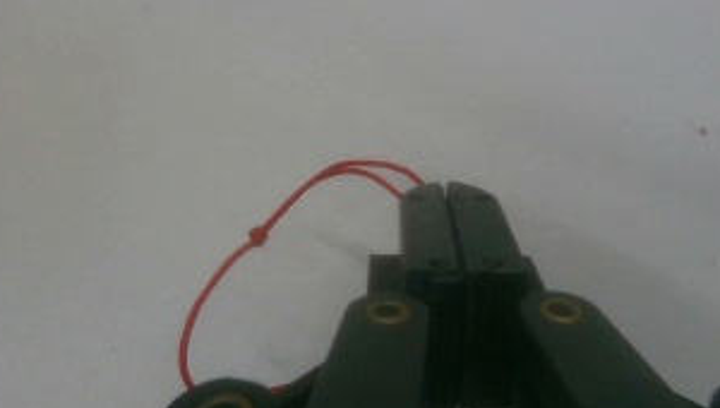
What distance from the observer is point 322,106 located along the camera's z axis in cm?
18.1

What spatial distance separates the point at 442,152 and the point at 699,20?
0.358 feet

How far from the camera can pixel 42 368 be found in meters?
0.15

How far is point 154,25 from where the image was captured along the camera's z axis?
0.21 m

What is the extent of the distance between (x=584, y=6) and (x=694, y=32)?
0.04m

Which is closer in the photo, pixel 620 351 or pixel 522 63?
pixel 620 351

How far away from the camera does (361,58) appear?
189 mm

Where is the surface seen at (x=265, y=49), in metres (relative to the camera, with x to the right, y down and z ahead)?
(-0.035, -0.058, 0.197)

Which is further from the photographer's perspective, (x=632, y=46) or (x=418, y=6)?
(x=418, y=6)

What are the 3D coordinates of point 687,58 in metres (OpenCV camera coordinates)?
(0.113, -0.050, 0.171)

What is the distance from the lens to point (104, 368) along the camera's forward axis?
0.489 ft

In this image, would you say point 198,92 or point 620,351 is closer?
point 620,351

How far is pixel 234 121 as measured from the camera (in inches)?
7.21

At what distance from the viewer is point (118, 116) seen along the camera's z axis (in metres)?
0.19

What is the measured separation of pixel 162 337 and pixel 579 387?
0.411ft

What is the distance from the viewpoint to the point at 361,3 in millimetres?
202

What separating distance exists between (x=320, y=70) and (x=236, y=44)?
3.7 centimetres
